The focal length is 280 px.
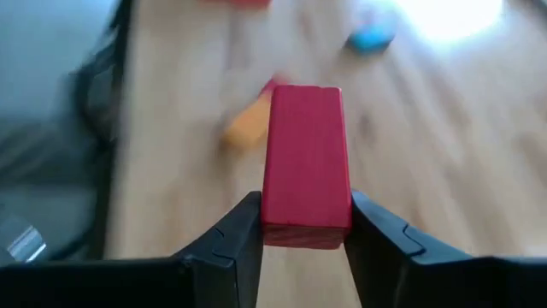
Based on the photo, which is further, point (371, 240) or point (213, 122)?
point (213, 122)

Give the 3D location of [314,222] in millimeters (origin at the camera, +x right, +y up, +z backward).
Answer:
(11, -20, -83)

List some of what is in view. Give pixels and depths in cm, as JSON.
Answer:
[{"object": "red bar", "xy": [304, 154], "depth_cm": 9.5}]

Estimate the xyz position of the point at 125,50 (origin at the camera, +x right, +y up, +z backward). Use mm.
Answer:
(-169, 115, -303)

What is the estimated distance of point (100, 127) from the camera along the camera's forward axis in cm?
21.8

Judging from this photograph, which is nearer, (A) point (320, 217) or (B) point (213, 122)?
(A) point (320, 217)

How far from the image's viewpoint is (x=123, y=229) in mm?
213

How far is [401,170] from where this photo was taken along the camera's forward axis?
0.946ft

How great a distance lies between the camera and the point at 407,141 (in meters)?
0.309

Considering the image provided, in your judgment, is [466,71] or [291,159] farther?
[466,71]

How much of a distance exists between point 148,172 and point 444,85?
372 millimetres

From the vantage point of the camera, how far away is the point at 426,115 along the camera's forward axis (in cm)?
33.6

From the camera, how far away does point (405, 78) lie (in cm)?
36.4

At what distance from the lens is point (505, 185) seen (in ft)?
0.997

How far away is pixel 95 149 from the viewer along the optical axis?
0.238 metres

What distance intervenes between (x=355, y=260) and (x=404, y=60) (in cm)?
36.9

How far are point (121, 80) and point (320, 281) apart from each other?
0.881 feet

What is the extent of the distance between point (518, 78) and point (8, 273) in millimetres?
554
